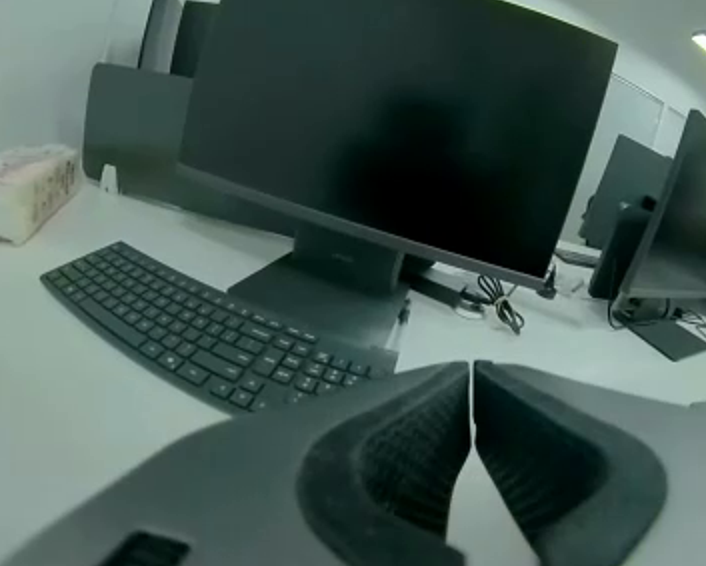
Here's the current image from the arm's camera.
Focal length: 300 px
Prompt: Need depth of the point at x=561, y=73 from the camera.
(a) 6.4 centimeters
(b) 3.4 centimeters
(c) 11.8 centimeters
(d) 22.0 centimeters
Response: d

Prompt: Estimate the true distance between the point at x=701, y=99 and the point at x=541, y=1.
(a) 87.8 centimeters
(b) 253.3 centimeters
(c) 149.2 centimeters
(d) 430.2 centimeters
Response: b

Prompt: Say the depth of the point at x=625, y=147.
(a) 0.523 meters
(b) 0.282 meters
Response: a

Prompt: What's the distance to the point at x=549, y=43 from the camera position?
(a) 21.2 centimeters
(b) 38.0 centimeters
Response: a

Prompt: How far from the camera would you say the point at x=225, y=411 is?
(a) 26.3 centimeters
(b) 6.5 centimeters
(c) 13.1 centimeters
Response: a

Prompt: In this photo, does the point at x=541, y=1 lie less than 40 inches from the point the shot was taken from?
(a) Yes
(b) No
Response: b

